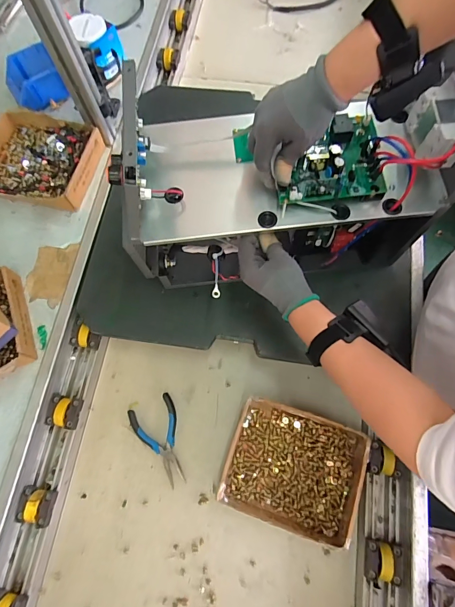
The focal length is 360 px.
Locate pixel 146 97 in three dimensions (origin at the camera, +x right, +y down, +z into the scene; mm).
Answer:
(-189, -482, 832)

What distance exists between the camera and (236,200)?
51.4cm

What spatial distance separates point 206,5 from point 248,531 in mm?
1335

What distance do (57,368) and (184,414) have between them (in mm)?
251

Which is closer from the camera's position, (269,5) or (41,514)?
(41,514)

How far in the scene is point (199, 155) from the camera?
528 millimetres

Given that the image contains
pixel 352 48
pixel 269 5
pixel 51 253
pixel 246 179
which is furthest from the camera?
pixel 269 5

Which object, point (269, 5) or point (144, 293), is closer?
point (144, 293)

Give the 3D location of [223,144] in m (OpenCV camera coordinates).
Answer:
(-0.006, -0.228, 0.509)

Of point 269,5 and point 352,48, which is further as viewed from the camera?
point 269,5

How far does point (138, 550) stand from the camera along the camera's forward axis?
0.60 metres

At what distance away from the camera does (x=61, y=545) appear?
0.61 meters

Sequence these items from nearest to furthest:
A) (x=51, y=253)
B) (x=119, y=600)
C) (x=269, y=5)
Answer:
(x=119, y=600), (x=51, y=253), (x=269, y=5)

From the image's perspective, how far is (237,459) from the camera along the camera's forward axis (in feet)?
2.08

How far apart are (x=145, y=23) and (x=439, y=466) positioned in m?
1.17

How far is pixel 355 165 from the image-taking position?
0.48 meters

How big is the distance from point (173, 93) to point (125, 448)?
783 millimetres

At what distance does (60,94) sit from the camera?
2.684 ft

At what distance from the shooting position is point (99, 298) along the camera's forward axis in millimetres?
648

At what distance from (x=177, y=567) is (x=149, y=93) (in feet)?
3.16

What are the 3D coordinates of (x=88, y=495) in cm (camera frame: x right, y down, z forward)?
(-24.8, 34.2, 63.4)

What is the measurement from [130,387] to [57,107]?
26.46 inches

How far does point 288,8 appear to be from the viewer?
1071 millimetres
